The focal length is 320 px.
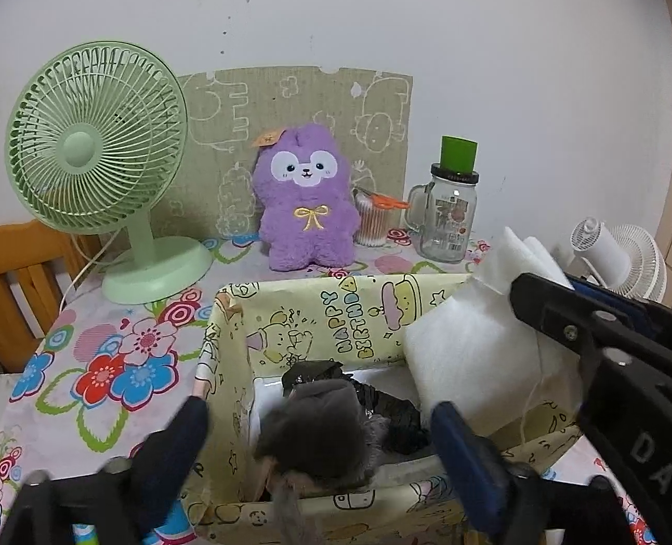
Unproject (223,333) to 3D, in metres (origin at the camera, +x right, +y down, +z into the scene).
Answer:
(-0.068, 0.036, 0.183)

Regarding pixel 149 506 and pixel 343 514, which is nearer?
pixel 149 506

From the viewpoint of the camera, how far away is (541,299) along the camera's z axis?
97mm

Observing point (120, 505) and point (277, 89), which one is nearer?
point (120, 505)

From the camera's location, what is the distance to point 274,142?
42.8 cm

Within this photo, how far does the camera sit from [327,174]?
42.5 centimetres

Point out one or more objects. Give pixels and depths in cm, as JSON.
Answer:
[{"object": "purple plush", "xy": [306, 201], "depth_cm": 40.8}, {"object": "folded white cloth", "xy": [475, 351], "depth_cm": 13.7}, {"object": "green desk fan", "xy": [95, 159], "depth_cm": 22.7}]

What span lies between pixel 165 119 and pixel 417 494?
1.133ft

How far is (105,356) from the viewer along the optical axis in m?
0.268

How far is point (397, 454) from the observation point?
0.634ft

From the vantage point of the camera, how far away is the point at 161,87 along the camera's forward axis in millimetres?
238

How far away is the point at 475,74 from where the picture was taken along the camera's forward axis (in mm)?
466

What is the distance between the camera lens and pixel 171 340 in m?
0.298

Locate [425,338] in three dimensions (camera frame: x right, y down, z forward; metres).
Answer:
(0.049, 0.035, 0.165)

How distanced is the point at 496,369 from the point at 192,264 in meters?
0.394

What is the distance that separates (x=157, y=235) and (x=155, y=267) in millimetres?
142

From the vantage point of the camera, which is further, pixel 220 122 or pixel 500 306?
pixel 220 122

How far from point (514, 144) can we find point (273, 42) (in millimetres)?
484
